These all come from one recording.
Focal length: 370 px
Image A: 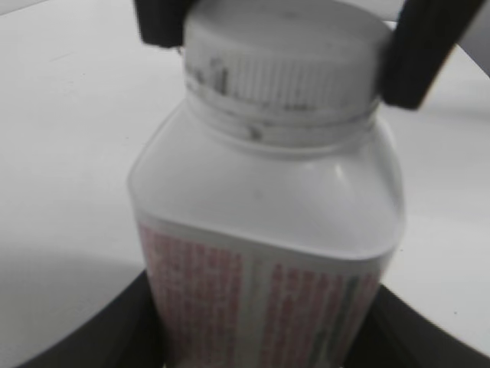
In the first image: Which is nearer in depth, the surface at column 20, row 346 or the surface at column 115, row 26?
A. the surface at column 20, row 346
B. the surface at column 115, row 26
A
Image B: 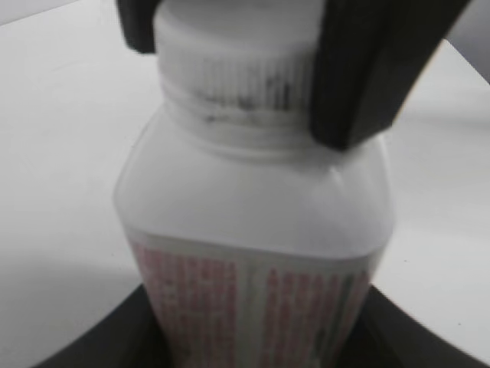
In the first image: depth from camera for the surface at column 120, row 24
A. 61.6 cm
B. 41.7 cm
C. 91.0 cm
B
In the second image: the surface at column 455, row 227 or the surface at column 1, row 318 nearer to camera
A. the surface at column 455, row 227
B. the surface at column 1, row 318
B
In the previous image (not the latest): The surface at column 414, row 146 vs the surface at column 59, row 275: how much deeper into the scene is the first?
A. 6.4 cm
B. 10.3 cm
B
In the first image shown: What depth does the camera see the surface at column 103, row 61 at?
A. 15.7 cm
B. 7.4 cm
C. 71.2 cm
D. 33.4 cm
D
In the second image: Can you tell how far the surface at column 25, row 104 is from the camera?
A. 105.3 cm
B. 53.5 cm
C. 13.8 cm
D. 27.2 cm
D
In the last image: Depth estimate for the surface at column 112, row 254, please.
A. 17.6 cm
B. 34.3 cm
A
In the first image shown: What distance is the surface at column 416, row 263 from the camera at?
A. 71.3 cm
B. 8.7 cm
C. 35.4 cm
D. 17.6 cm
D
